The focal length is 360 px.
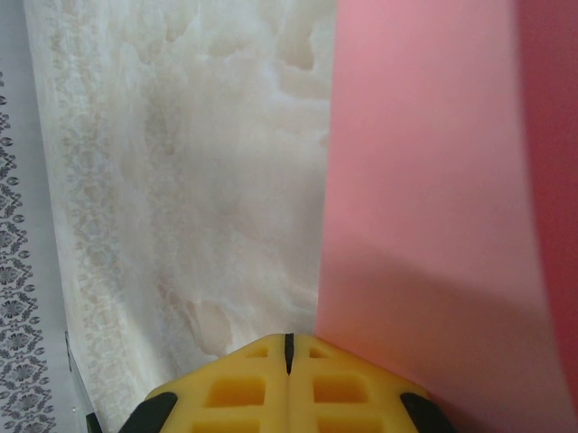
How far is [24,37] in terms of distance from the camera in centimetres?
50.9

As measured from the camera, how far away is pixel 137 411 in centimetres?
5.8

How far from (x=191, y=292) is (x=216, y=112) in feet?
0.261

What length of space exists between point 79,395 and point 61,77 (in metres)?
0.482

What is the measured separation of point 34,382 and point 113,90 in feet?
2.110

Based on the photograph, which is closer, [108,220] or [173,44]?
[173,44]

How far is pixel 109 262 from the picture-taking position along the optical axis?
27.6 centimetres

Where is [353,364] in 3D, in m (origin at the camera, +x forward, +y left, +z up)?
(0.073, -0.013, -0.030)

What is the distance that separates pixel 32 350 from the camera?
602 mm

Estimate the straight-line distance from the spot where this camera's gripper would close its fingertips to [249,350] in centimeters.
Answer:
1.7

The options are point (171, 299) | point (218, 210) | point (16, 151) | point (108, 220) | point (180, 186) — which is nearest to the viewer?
point (218, 210)

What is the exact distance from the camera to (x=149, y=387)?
23.3 centimetres

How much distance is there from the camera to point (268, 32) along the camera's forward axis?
9.2cm

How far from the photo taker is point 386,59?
6.3cm

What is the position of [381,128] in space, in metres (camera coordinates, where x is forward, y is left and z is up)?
(0.066, -0.017, 0.017)

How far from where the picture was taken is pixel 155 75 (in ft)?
0.505

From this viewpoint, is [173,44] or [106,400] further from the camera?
[106,400]

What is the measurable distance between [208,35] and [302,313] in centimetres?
9.3

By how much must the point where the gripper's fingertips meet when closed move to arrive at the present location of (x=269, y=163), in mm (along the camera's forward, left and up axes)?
(6, 6, 51)

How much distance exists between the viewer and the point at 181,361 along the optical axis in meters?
0.178

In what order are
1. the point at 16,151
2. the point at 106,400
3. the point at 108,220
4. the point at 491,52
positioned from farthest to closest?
the point at 16,151
the point at 106,400
the point at 108,220
the point at 491,52

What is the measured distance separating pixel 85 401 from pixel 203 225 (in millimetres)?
533

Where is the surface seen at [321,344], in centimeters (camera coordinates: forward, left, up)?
(8.3, -0.8, -2.9)

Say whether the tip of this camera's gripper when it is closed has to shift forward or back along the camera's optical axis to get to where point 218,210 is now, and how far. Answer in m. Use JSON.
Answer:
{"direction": "forward", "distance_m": 0.033}

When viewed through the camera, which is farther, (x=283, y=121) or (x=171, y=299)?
(x=171, y=299)

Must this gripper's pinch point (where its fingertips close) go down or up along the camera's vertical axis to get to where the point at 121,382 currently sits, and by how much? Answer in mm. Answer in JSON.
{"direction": "down", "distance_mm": 105}

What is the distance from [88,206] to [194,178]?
8.98 inches
